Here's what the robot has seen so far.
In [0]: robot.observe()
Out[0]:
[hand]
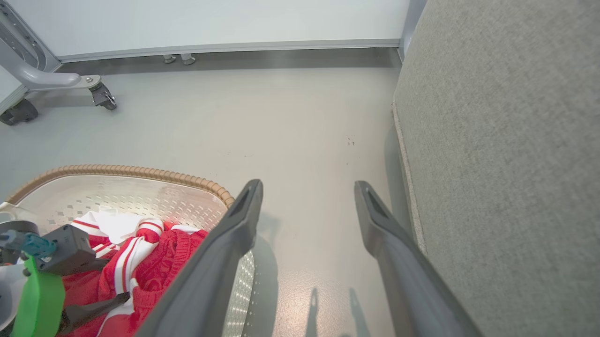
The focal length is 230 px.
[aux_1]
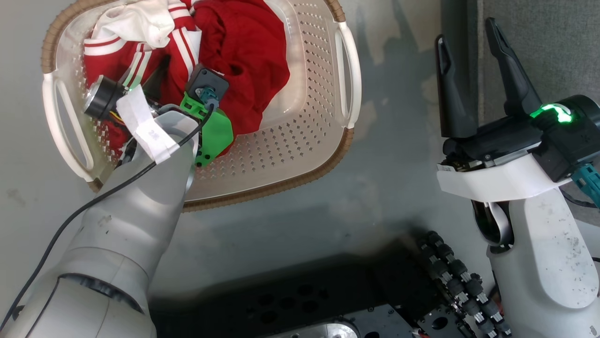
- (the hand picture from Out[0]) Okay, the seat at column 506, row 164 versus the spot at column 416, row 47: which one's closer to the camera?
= seat at column 506, row 164
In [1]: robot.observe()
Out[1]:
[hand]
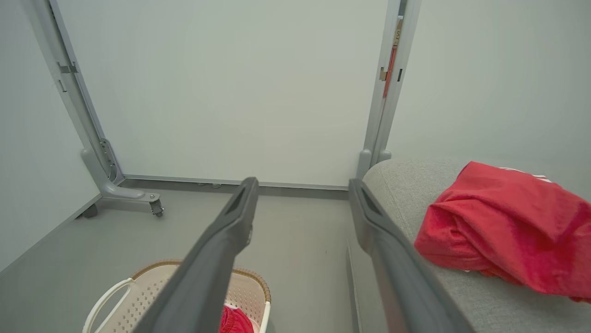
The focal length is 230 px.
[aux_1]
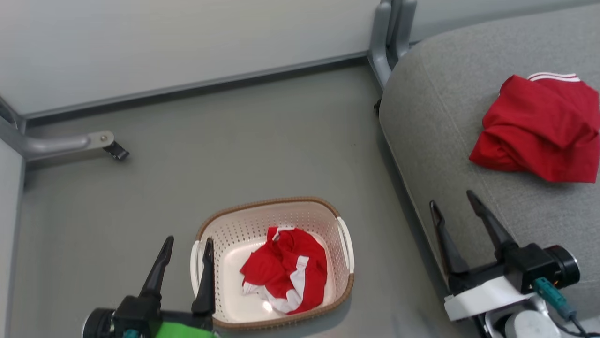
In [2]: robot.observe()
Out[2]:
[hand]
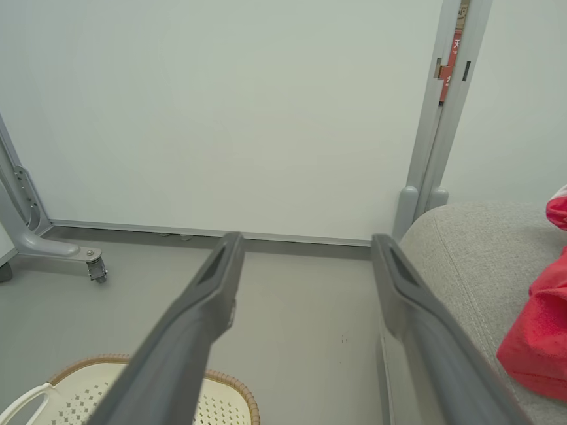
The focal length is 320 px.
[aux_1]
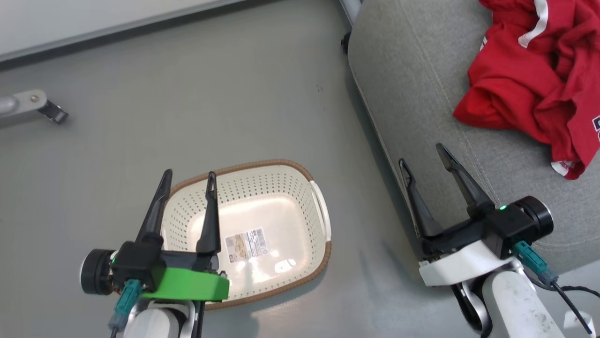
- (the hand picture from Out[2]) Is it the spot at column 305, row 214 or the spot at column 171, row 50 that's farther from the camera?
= spot at column 305, row 214
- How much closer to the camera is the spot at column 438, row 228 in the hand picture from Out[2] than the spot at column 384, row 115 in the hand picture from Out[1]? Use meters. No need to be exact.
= 0.31
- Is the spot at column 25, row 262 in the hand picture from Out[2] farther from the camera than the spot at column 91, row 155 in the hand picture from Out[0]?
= yes
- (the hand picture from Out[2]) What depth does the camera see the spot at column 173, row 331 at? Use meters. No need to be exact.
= 0.07
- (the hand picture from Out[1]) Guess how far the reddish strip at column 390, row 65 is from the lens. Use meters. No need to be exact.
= 0.66
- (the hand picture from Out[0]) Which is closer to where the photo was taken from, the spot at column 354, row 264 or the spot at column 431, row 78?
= spot at column 431, row 78
